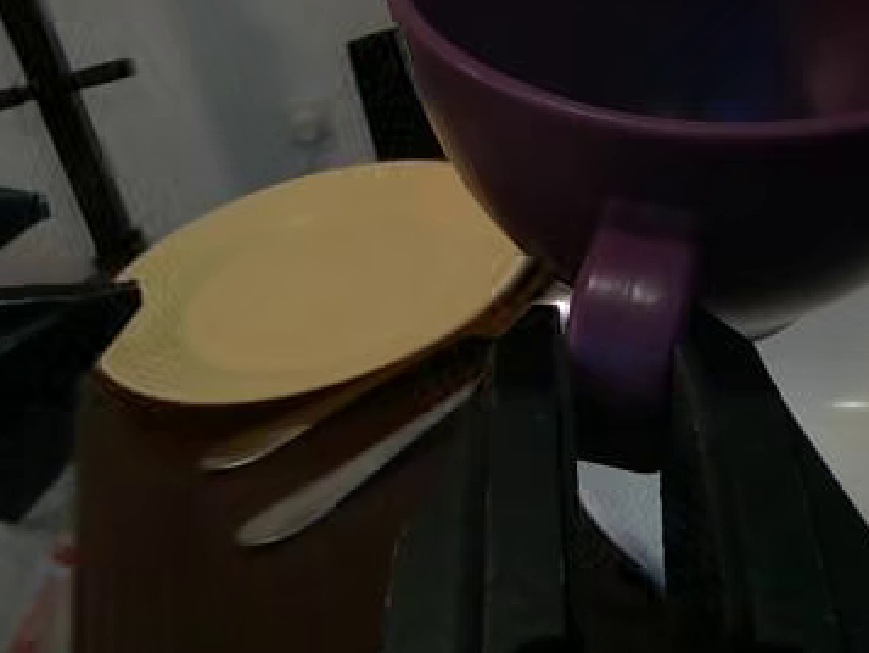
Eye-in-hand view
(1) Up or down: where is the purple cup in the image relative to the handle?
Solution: up
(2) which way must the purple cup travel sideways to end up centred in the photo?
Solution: left
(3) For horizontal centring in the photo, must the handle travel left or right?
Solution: left
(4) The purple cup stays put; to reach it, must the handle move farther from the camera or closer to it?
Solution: farther
